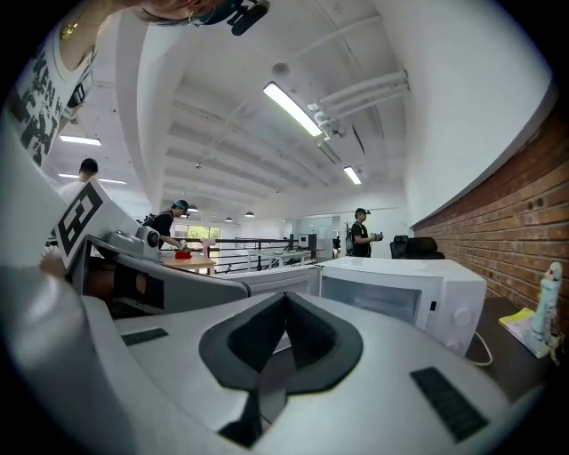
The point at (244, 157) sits 348.8 cm from the camera.
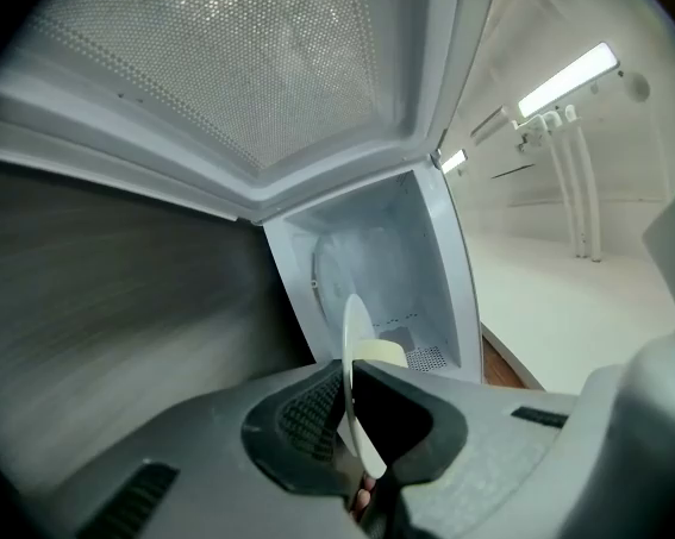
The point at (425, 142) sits 14.5 cm from the camera.
